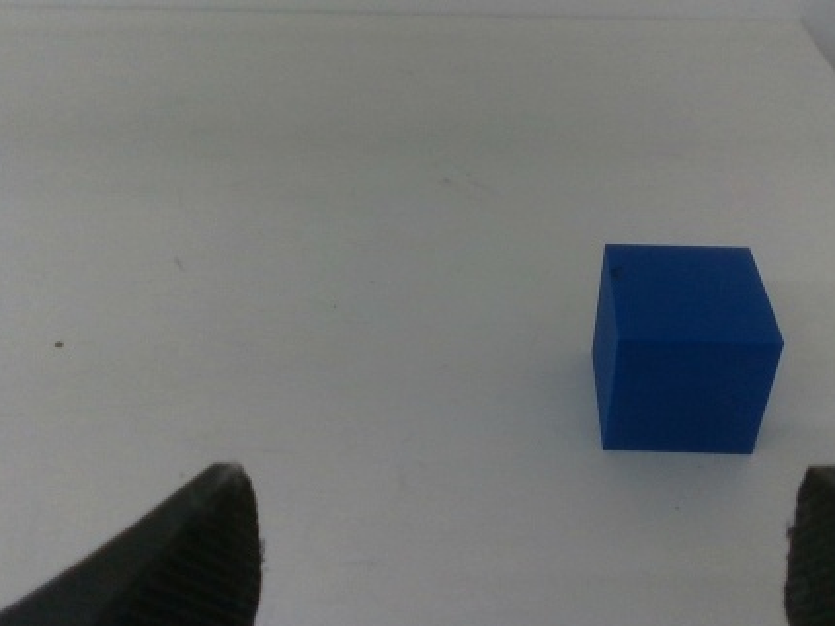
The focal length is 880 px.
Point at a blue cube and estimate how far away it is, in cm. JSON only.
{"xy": [685, 348], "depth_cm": 27.3}
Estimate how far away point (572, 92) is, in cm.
52.2
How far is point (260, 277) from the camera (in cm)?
37.5
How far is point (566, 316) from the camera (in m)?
0.362
